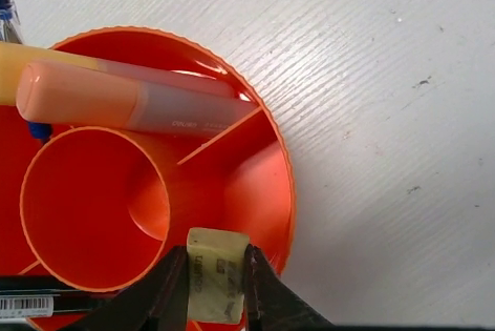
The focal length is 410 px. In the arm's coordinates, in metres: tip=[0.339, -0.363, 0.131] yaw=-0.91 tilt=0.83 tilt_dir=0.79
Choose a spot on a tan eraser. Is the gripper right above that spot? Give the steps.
Tan eraser: pixel (217, 289)
Where the gripper would land: (217, 256)
Error right in the image ≈ 0.001 m
Error up in the image ≈ -0.010 m
Image right, in the arm's axes = (cos(yaw), sin(yaw)) = (cos(-0.91), sin(-0.91)) = (0.614, -0.790)
Image up, in the arm's axes = (-sin(yaw), cos(yaw)) = (0.790, 0.614)
Move = error right × image right + error up × image up = 0.001 × (0.614, -0.790) + (-0.010) × (0.790, 0.614) = (-0.007, -0.007) m
Goal = tip + move = (0.339, -0.363) + (-0.007, -0.007) = (0.332, -0.370) m
Distance to move = √((-0.007)² + (-0.007)²) = 0.010 m
Lined up (within 0.02 m)? 0.010 < 0.02, so yes
